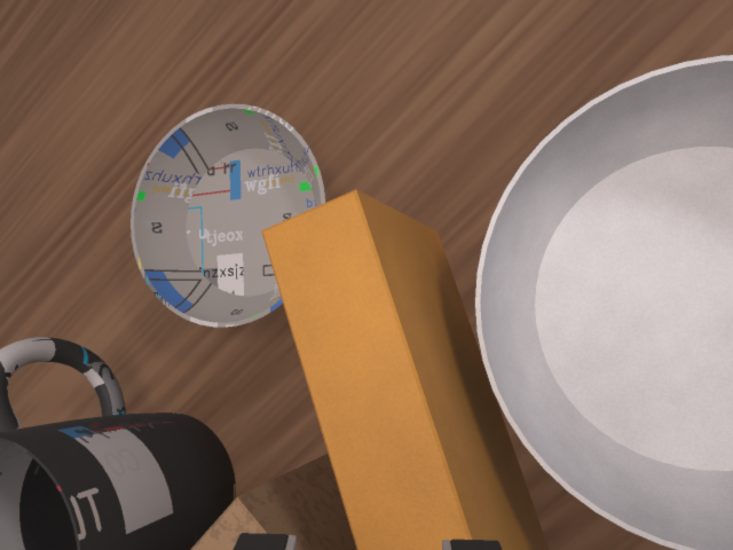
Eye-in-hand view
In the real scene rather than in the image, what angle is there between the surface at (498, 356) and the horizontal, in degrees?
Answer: 83
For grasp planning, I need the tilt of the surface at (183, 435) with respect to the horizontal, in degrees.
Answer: 85
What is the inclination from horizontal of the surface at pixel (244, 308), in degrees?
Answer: 60
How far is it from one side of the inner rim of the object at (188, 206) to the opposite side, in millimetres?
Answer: 89
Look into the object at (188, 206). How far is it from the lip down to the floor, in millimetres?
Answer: 21
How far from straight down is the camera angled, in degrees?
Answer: 20
